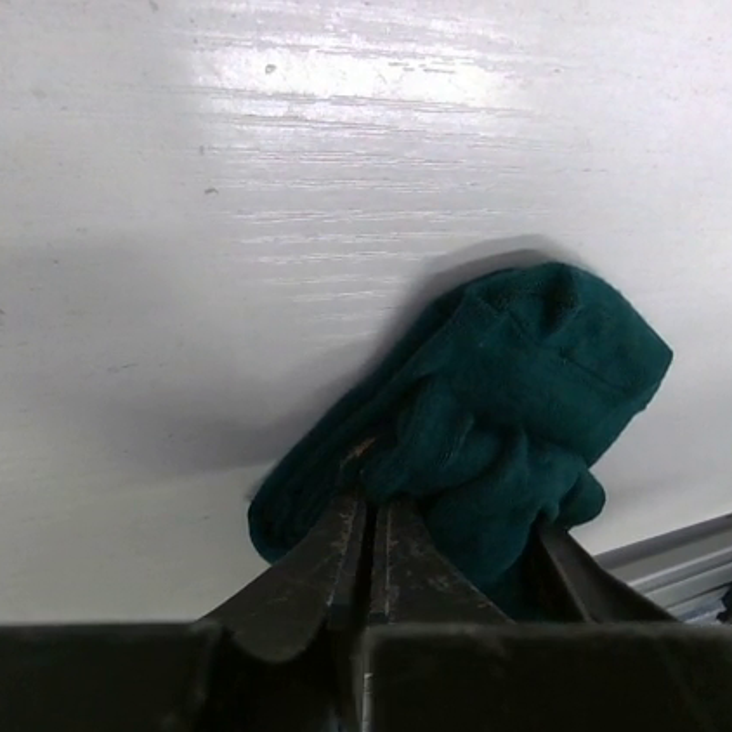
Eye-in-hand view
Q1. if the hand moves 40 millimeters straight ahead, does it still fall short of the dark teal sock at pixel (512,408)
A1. No

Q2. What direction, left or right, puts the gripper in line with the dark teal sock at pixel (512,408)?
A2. Right, no doubt.

